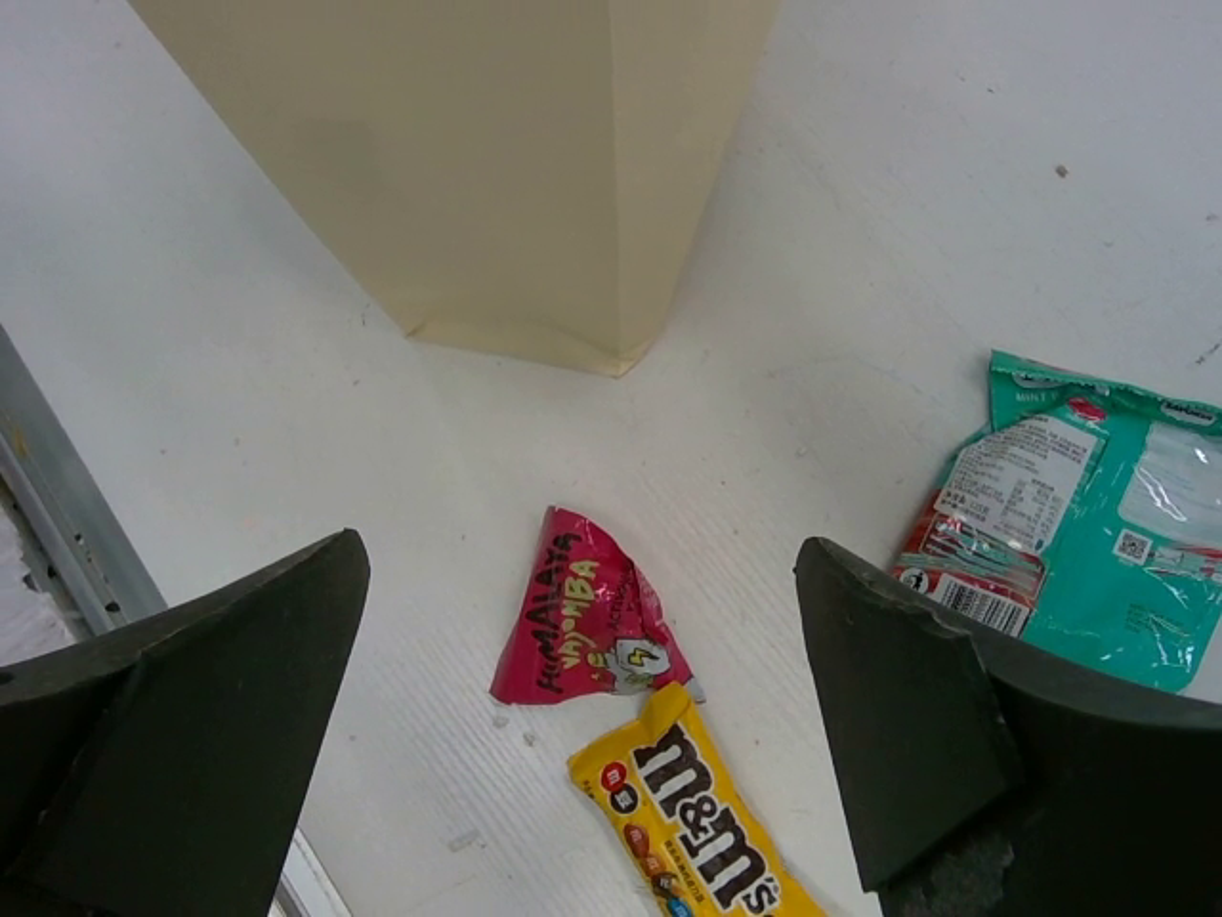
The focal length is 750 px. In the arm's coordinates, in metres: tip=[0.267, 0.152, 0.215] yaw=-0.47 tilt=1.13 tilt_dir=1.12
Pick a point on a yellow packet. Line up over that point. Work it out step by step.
Yellow packet: pixel (655, 774)
Spot straight below the gripper: (612, 603)
Error right in the image ~ 0.018 m
Error up in the image ~ -0.069 m
Image right, in the arm's axes = (cos(yaw), sin(yaw)) = (cos(-0.47), sin(-0.47)) = (0.892, -0.453)
Image up, in the arm's axes = (-sin(yaw), cos(yaw)) = (0.453, 0.892)
Move = error right * image right + error up * image up = 0.018 * (0.892, -0.453) + (-0.069) * (0.453, 0.892) = (-0.015, -0.070) m
Target = tip + move = (0.267, 0.152) + (-0.015, -0.070) = (0.252, 0.082) m
Distance to move = sqrt((-0.015)**2 + (-0.070)**2) = 0.072 m
Already lined up (within 0.02 m)? 0.072 >= 0.02, so no
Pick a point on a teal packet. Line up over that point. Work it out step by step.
Teal packet: pixel (1066, 530)
Spot straight below the gripper: (612, 603)
Error right in the image ~ 0.193 m
Error up in the image ~ 0.032 m
Image right, in the arm's axes = (cos(yaw), sin(yaw)) = (cos(-0.47), sin(-0.47)) = (0.892, -0.453)
Image up, in the arm's axes = (-sin(yaw), cos(yaw)) = (0.453, 0.892)
Move = error right * image right + error up * image up = 0.193 * (0.892, -0.453) + 0.032 * (0.453, 0.892) = (0.187, -0.059) m
Target = tip + move = (0.267, 0.152) + (0.187, -0.059) = (0.454, 0.093) m
Distance to move = sqrt(0.187**2 + (-0.059)**2) = 0.196 m
Already lined up (within 0.02 m)? 0.196 >= 0.02, so no
